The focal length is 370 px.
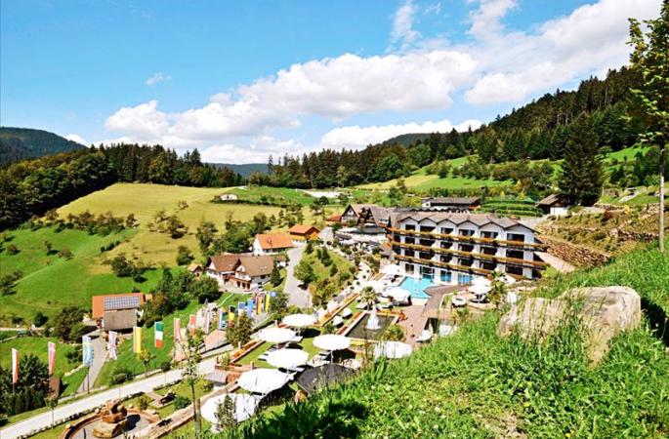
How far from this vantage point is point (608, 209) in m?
37.5

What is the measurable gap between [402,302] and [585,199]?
34.4m

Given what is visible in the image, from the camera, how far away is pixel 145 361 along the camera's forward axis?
29.2 metres

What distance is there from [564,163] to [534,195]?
33.8ft

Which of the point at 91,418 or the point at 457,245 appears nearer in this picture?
the point at 91,418

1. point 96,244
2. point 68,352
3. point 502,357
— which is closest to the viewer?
point 502,357

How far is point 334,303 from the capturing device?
32.3 metres

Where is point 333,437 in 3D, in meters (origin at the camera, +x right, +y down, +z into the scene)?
(-0.01, 2.28, 3.85)

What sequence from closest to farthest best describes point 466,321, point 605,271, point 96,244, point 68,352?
point 466,321 → point 605,271 → point 68,352 → point 96,244

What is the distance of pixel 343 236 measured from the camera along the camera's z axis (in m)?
56.8

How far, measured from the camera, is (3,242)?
7094cm

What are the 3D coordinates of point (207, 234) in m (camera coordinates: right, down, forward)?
(-22.99, 2.74, 66.75)

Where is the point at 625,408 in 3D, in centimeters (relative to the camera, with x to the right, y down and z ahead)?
(317, 206, 402)

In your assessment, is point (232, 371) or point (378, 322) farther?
point (378, 322)

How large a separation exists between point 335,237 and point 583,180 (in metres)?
34.6

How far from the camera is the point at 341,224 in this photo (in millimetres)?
63219

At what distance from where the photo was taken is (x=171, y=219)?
2854 inches

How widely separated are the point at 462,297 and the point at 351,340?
10.9 metres

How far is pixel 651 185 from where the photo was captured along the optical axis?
41562mm

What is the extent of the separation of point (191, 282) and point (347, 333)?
108 ft

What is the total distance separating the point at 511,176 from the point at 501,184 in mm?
2824

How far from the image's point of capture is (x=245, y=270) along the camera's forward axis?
51000 millimetres

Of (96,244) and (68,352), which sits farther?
(96,244)
